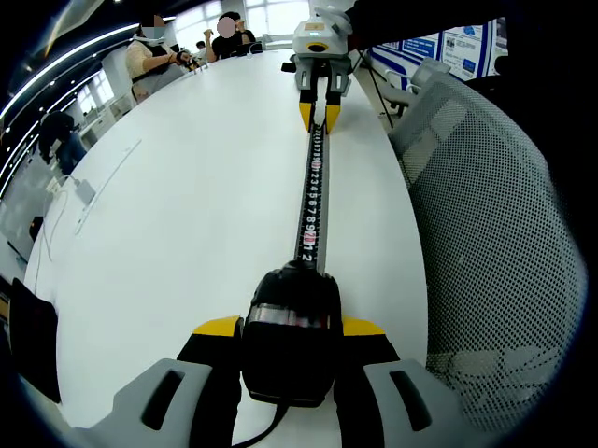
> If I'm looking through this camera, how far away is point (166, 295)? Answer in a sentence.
I'd say 16.5 centimeters.
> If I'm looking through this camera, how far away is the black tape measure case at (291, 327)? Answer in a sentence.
I'd say 7.4 centimeters.
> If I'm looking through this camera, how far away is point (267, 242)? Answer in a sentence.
I'd say 19.5 centimeters.
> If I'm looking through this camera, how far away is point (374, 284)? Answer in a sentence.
I'd say 16.7 centimeters.
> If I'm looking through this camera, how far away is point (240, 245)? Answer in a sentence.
I'd say 19.4 centimeters.
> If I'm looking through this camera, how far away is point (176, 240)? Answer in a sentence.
I'd say 20.1 centimeters.
